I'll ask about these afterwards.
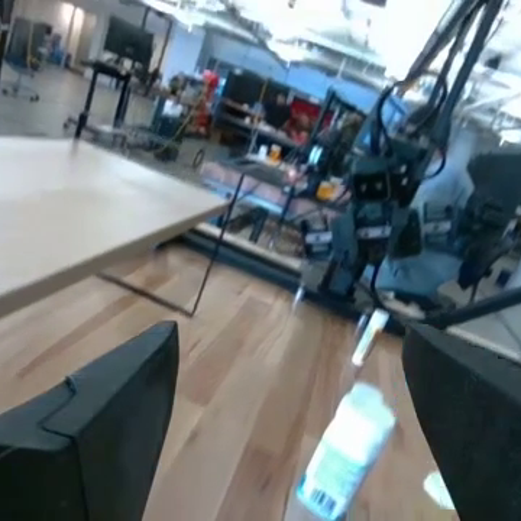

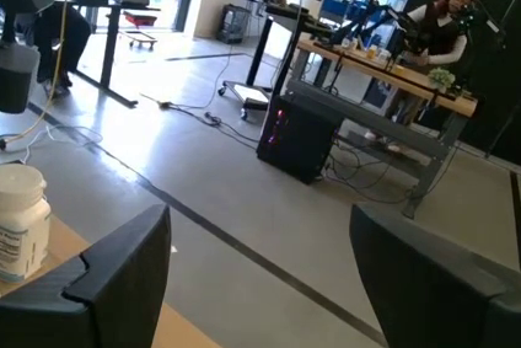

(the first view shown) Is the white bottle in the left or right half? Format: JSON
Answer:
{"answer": "right"}
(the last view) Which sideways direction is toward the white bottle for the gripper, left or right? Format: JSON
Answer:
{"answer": "left"}
